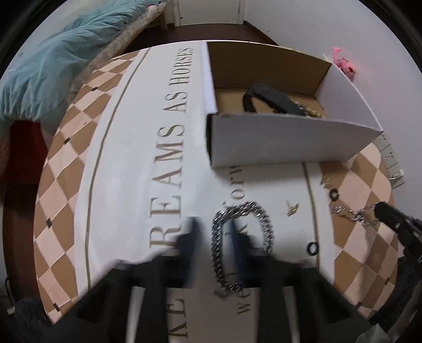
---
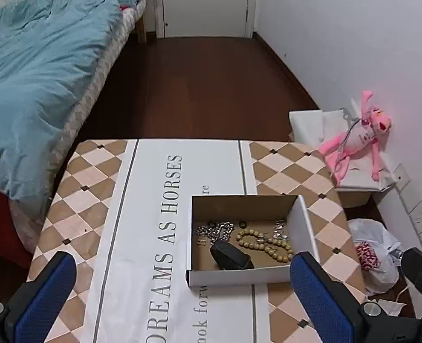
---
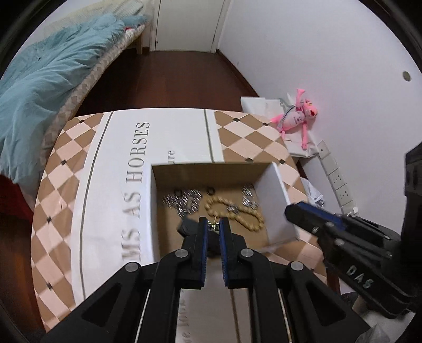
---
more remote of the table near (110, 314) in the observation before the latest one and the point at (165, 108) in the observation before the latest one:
the point at (165, 108) in the observation before the latest one
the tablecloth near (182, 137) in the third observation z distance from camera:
311 mm
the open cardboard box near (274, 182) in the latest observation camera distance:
227 mm
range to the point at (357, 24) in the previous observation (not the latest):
900 mm
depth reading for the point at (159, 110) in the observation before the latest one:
1426 mm
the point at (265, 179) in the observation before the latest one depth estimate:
517 mm
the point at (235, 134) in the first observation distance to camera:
101 mm
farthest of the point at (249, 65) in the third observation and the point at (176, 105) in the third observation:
the point at (249, 65) in the third observation
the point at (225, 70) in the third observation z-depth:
1549 mm
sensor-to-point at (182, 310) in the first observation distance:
101 mm
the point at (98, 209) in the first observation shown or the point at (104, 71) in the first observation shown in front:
the point at (98, 209) in the first observation shown
